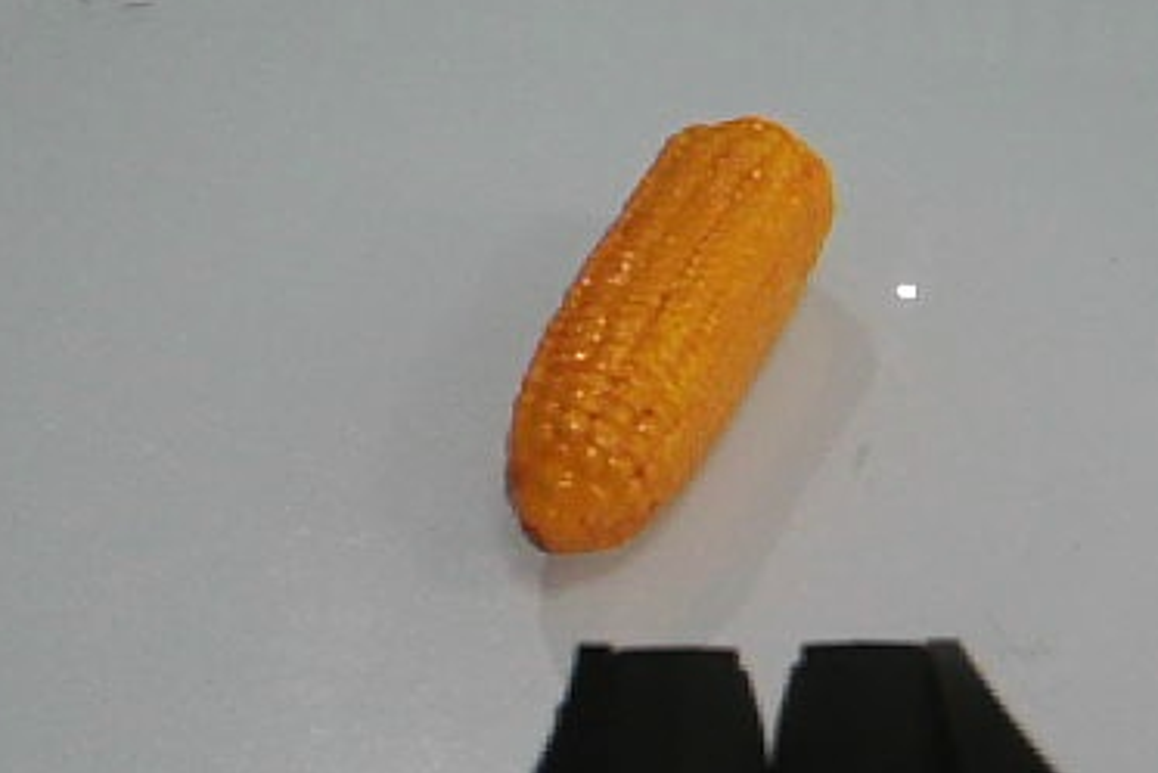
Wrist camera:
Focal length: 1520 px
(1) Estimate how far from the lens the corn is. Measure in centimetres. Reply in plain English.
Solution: Along the camera's viewing axis, the corn is 32.3 cm out.
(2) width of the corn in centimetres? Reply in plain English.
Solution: The true width of the corn is 4.6 cm.
